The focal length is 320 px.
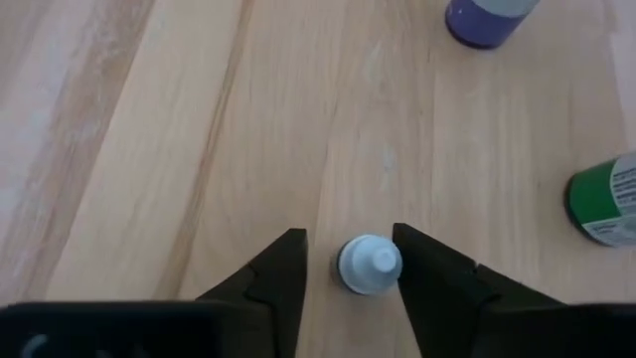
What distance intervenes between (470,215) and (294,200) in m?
0.074

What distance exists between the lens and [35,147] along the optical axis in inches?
5.17

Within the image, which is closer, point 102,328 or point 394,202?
point 102,328

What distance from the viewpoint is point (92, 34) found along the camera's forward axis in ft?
0.480

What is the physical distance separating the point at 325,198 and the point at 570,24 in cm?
16.8

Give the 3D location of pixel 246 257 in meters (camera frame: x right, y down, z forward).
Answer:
(-0.028, 0.029, 0.123)

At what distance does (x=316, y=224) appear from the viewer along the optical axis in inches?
5.07

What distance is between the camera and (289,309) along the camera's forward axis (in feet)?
0.241

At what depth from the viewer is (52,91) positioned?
13.7cm

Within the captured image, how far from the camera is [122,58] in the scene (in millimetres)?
144

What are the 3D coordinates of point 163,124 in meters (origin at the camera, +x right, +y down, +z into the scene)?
(-0.066, -0.023, 0.135)

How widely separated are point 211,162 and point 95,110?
2.16 inches

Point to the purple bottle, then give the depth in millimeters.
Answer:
(488, 20), 149 millimeters

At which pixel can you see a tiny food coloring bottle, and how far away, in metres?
[370, 264], 0.092 metres

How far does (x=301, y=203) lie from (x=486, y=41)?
12.3 cm

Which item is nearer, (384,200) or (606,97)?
(384,200)

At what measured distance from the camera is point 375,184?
136mm

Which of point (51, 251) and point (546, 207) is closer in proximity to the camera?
point (51, 251)

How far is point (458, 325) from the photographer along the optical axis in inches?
2.60
